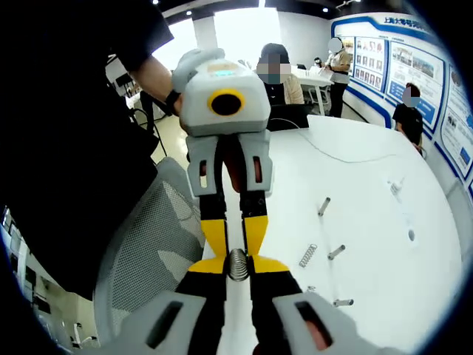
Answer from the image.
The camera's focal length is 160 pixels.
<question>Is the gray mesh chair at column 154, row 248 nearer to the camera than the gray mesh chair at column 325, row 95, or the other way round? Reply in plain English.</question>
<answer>Checking the gray mesh chair at column 325, row 95 against the gray mesh chair at column 154, row 248, the one with less depth is the gray mesh chair at column 154, row 248.</answer>
